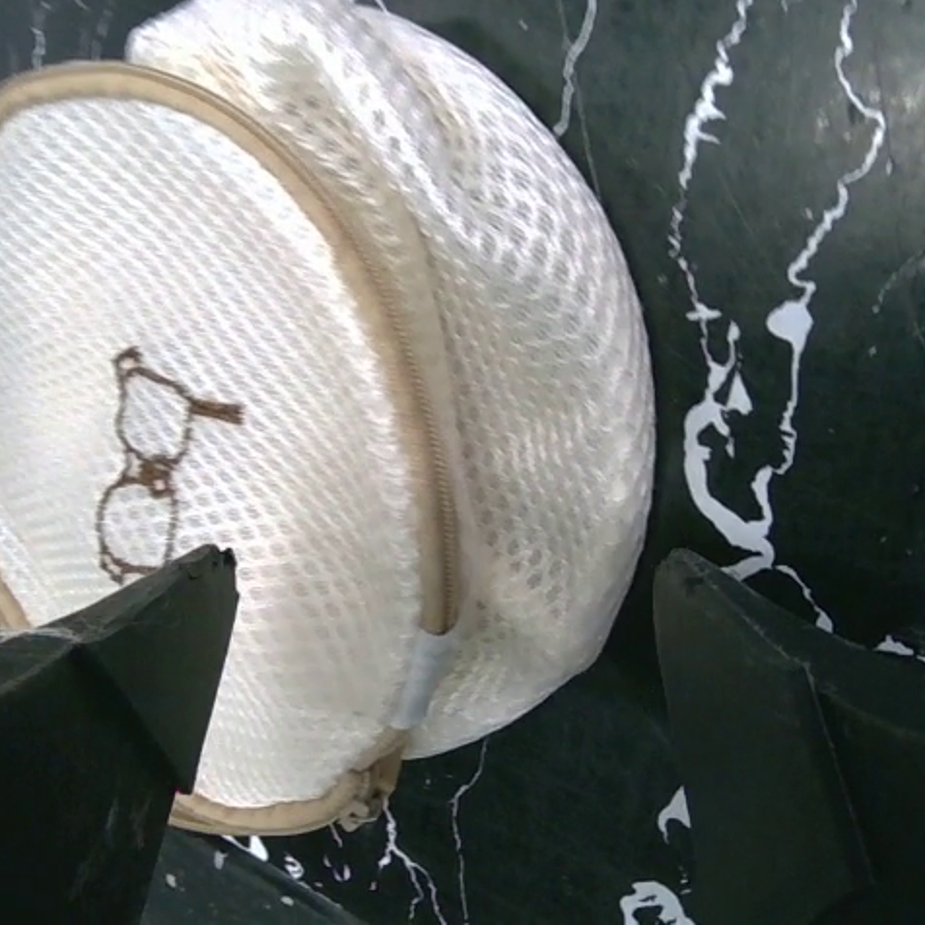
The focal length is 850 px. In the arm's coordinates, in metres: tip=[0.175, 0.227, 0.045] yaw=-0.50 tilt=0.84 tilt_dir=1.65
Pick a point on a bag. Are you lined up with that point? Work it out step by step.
Bag: pixel (278, 288)
Spot straight below the gripper: (439, 566)
Gap right in the image ≈ -0.029 m
Gap up in the image ≈ 0.048 m
Image right, in the arm's axes = (cos(yaw), sin(yaw)) = (cos(-0.50), sin(-0.50)) = (0.878, -0.479)
Image up, in the arm's axes = (-sin(yaw), cos(yaw)) = (0.479, 0.878)
Move = gap right × image right + gap up × image up = -0.029 × (0.878, -0.479) + 0.048 × (0.479, 0.878) = (-0.002, 0.056) m
Target = tip + move = (0.175, 0.227) + (-0.002, 0.056) = (0.173, 0.283) m
Length of the move = √((-0.002)² + 0.056²) = 0.056 m
Lined up (within 0.02 m)? 0.056 ≥ 0.02, so no
